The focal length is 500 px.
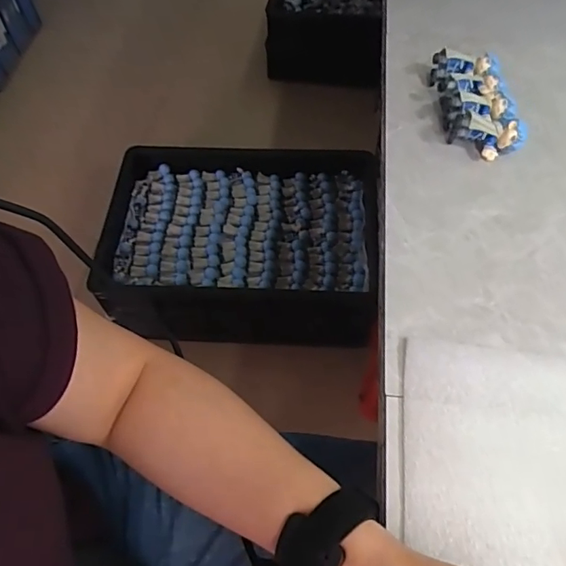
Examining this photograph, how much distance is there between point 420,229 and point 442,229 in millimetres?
19

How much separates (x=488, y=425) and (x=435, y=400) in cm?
3.5

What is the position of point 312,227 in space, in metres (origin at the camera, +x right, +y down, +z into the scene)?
(0.067, -0.127, 1.119)

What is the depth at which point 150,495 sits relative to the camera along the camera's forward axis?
46.2cm

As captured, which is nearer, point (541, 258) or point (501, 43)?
point (541, 258)

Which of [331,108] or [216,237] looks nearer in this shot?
[216,237]

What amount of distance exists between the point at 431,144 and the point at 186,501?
0.35 metres

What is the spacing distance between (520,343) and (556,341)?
2.5 centimetres

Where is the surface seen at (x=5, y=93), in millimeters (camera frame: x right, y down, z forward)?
(-939, -643, 1678)

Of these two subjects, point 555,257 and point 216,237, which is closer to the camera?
point 555,257

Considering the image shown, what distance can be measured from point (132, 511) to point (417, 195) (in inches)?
15.06

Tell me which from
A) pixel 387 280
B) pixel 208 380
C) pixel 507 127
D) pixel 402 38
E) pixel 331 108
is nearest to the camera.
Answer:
pixel 208 380

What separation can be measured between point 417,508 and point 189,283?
2.678 ft

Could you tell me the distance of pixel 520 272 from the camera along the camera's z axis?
1.245 ft

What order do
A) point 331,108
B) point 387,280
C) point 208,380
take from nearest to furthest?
point 208,380
point 387,280
point 331,108

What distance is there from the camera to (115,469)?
47.2 centimetres

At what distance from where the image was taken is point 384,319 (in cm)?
36.1

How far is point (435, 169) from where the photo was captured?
0.43 metres

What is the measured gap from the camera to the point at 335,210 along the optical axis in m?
1.14

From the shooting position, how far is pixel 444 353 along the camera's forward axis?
13.40 inches

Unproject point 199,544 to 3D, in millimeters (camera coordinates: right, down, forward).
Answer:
(-76, 236, 447)

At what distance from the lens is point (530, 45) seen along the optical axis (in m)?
0.53

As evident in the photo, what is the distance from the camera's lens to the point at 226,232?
1113 millimetres
